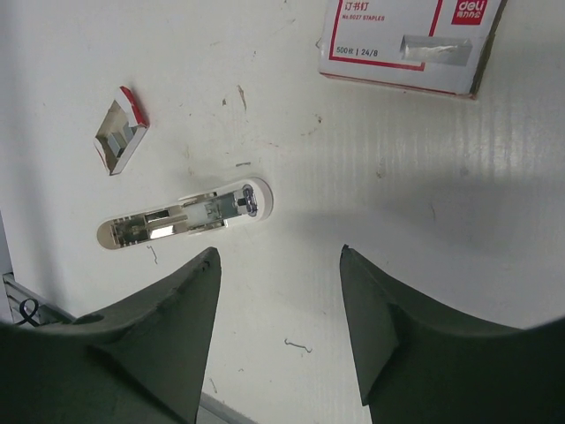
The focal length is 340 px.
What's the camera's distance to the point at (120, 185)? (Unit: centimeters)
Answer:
31.9 centimeters.
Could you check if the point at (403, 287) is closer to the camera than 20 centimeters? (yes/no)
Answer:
Yes.
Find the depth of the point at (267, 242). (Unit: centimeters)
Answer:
21.6 centimeters.
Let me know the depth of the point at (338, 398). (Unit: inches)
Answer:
8.0 inches.
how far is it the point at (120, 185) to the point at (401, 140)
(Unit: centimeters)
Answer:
26.3 centimeters.
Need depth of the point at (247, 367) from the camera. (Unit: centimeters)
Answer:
25.1 centimeters.
